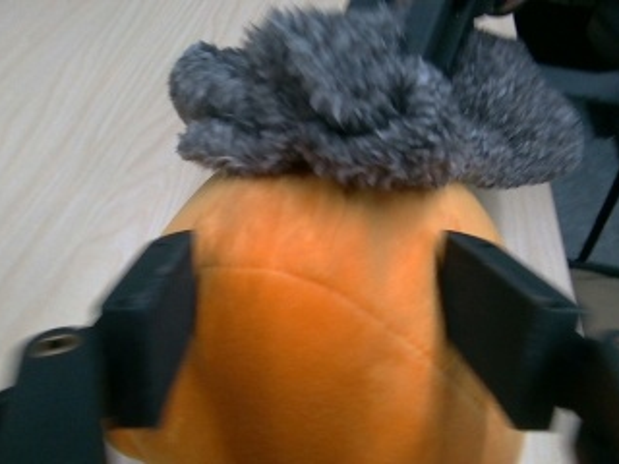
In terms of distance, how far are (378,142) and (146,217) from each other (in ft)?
0.600

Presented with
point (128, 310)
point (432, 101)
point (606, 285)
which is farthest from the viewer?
point (606, 285)

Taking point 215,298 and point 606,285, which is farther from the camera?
point 606,285

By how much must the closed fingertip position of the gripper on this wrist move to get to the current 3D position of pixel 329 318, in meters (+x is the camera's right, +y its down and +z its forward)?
(0.002, 0.010, -0.028)

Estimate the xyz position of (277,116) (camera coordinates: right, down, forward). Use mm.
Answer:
(-8, -30, 109)

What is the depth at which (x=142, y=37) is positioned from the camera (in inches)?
14.35

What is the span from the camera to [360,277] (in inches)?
3.49

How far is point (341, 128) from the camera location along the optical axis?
0.332 ft

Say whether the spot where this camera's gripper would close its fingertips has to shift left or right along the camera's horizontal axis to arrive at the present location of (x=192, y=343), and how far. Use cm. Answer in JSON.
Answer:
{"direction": "left", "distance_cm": 2.7}

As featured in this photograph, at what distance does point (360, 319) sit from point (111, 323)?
47 mm

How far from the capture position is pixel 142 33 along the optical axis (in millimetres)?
369

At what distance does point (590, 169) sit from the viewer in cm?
117.5

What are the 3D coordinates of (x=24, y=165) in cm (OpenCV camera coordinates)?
(-19.1, -4.5, 26.6)

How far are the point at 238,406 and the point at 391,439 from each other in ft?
0.105

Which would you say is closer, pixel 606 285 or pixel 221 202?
pixel 221 202

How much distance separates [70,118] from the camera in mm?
296

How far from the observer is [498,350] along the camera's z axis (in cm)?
7.6

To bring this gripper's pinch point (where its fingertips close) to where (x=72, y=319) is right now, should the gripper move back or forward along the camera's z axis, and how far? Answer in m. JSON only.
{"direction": "forward", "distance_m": 0.086}

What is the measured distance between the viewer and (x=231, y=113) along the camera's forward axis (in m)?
0.116

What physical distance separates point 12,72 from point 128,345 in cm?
38.2

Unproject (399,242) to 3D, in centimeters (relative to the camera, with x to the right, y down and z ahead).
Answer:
(2.0, 0.2, 9.4)

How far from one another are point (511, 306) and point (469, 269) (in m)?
0.014

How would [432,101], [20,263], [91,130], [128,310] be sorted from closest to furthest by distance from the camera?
[128,310], [432,101], [20,263], [91,130]

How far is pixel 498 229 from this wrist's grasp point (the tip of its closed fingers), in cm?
15.8

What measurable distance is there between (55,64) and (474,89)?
0.346m

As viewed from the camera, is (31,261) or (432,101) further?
(31,261)

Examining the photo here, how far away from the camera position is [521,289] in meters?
0.071
